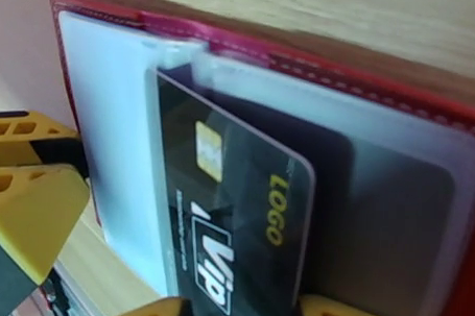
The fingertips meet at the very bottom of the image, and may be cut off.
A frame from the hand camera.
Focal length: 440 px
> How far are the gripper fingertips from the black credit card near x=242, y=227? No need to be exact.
2 cm
